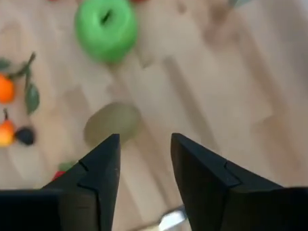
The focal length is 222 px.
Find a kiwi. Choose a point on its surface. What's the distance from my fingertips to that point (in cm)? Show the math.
Where the fingertips would meet: pixel (151, 145), depth ≈ 10.9 cm
Kiwi: pixel (112, 123), depth ≈ 25.5 cm
Forward = object depth − fingertip depth = 25.5 − 10.9 = 14.6 cm
Right of the fingertips ≈ -3.0 cm
Down from the fingertips ≈ -0.1 cm
Straight-line distance = √(forward² + right² + down²) = √(14.6² + (-3.0)² + (-0.1)²) = 14.9 cm
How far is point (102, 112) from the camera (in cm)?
26.9
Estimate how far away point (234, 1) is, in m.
0.290
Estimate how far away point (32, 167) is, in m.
0.306
